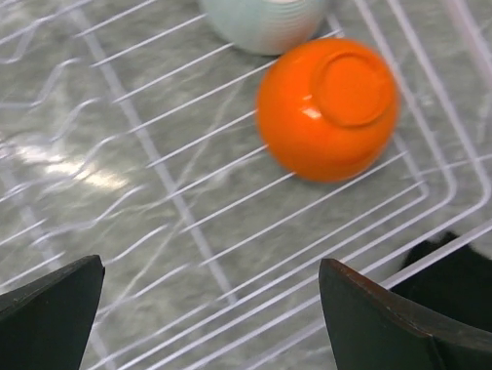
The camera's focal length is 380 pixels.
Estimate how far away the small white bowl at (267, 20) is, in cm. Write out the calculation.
Physical size: about 9.1 cm
Opposite edges: (208, 20), (321, 20)
Apparent size = 321 - 208 = 113 px
Depth = focal length * physical size / apparent size = 380 * 9.1 / 113 = 30.6 cm
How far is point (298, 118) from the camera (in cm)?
27.9
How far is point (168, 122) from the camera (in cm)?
33.4
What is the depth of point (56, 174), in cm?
32.5
